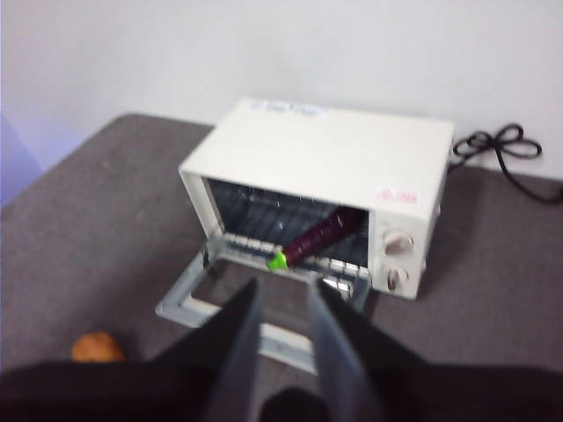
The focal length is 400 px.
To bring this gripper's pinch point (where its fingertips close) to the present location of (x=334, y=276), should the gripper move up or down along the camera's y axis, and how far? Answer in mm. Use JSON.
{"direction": "down", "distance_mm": 77}

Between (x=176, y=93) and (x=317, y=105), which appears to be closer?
(x=317, y=105)

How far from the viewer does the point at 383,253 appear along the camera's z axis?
0.528 metres

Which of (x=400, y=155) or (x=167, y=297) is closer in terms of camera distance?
(x=400, y=155)

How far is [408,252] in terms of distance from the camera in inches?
20.09

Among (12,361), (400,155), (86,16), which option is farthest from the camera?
(86,16)

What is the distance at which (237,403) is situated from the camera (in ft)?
0.251

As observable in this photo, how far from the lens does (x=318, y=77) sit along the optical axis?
81.0 centimetres

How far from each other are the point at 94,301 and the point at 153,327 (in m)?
0.130

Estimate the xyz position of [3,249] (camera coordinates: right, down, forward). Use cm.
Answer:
(-56.7, 7.9, 79.0)

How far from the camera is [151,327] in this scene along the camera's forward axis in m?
0.631

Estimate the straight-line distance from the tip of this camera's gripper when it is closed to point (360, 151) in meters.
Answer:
0.450

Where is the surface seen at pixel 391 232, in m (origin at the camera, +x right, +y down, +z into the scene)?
(0.129, 0.029, 0.497)

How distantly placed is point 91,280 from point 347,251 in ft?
1.510

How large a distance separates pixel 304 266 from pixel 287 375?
163 mm

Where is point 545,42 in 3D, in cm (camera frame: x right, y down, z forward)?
(39.4, -25.6, 60.7)

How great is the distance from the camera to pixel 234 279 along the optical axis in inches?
26.65

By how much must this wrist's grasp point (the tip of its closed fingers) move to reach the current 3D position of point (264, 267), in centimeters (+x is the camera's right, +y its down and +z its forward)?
(-4.1, 7.3, 53.8)

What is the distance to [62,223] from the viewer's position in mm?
824

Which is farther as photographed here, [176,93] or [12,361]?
[176,93]

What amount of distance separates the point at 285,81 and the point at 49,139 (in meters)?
1.016

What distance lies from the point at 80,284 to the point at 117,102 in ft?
1.983

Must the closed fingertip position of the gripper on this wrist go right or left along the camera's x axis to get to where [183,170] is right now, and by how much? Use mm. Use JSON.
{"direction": "left", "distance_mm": 154}

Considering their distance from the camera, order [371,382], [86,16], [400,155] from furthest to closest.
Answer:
1. [86,16]
2. [400,155]
3. [371,382]

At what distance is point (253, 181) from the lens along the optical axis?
0.544m

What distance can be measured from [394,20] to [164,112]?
651 mm

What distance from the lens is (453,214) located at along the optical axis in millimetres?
722
